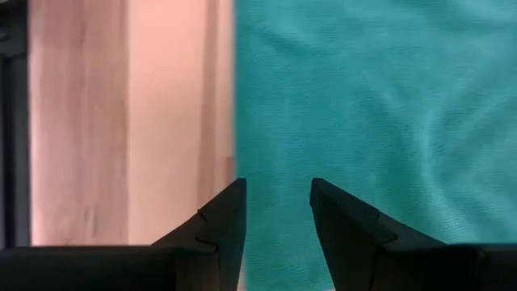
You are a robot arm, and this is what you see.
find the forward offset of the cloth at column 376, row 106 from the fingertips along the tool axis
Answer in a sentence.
Depth-wise, along the approach, the cloth at column 376, row 106 lies in front of the fingers by 1.1 inches.
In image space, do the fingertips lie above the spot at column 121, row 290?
Yes.
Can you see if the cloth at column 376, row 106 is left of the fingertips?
No.
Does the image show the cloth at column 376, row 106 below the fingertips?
No.
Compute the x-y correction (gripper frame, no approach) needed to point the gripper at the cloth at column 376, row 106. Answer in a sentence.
Aligning the claw with the cloth at column 376, row 106 in the tool frame takes 1.8 inches right and 1.2 inches up.
